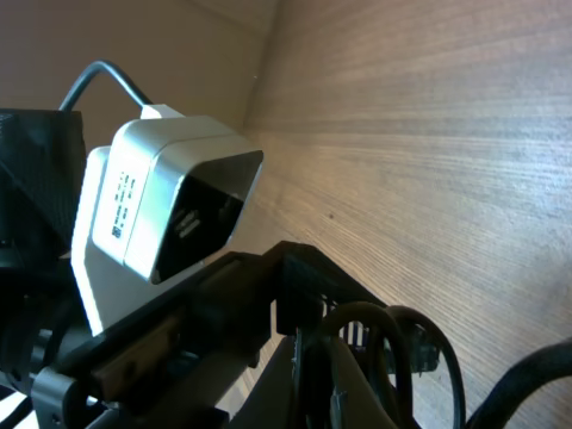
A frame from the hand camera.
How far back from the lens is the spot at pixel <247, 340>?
It's about 16.5 centimetres away.

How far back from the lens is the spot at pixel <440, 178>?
It's about 27.2 centimetres away.

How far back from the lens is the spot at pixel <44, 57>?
It's about 60.8 centimetres away.

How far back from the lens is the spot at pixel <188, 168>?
It's about 10.6 centimetres away.

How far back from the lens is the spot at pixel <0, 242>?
It's about 16.3 centimetres away.

